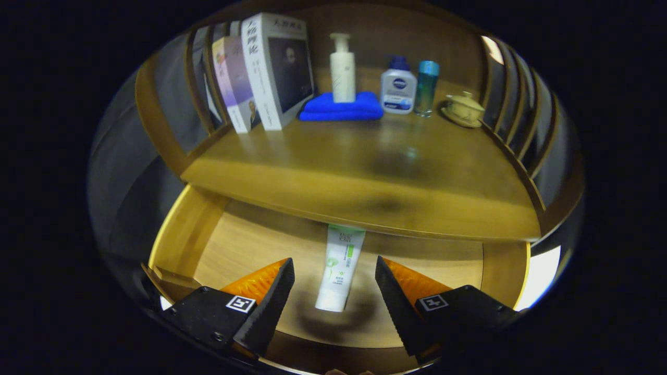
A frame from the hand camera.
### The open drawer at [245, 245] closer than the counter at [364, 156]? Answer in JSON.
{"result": false}

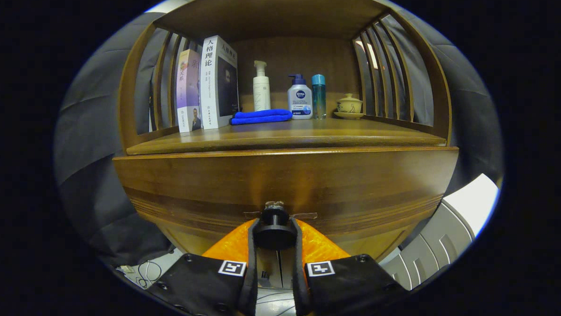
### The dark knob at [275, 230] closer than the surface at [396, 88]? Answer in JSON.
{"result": true}

